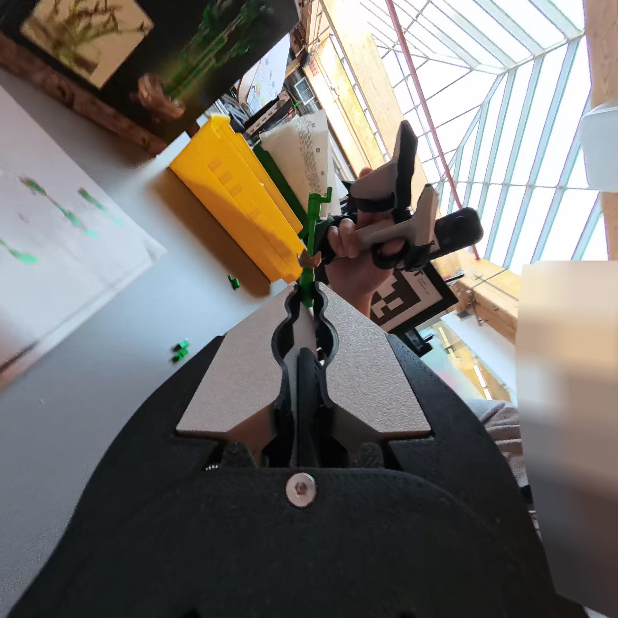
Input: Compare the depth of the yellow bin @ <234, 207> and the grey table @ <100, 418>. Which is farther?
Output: The yellow bin sits farther back.
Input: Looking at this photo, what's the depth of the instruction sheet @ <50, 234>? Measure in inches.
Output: 6.9 in.
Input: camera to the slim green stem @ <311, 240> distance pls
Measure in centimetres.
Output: It's roughly 14.3 cm from the lens.
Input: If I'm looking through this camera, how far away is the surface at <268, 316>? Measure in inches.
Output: About 4.2 in.
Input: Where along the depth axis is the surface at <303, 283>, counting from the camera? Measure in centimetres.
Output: It's roughly 13.9 cm from the lens.
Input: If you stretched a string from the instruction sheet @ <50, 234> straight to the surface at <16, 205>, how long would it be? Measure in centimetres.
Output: Close to 2.2 cm.
